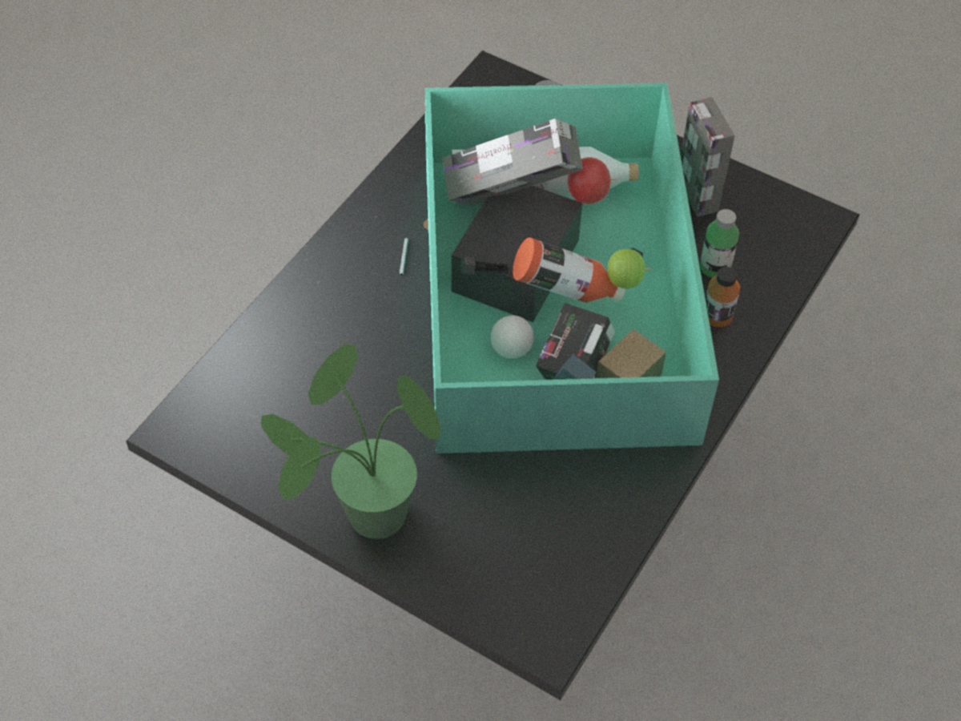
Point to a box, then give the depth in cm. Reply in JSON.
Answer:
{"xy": [504, 243], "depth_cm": 229.3}

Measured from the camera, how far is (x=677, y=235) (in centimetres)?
231.0

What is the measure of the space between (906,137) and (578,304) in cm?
151.0

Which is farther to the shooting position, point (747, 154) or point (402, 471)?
point (747, 154)

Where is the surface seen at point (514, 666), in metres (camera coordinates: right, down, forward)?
(0.046, 0.417, 1.983)

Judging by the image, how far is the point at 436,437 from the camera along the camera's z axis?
187.7cm

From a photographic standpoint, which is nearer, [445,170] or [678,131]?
[445,170]

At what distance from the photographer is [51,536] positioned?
9.284 feet

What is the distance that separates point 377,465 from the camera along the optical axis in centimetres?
203.7

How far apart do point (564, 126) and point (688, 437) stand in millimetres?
516

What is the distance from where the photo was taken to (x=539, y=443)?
7.114 feet

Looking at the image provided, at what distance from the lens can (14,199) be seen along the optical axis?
3.340 metres

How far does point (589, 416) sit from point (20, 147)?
6.247 ft

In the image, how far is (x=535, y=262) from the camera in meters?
2.191

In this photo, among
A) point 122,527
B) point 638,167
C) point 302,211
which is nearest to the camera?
point 638,167

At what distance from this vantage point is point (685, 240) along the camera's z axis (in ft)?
7.354

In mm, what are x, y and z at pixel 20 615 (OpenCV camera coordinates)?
(-861, 478, 2730)

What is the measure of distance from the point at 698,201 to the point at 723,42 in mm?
1385
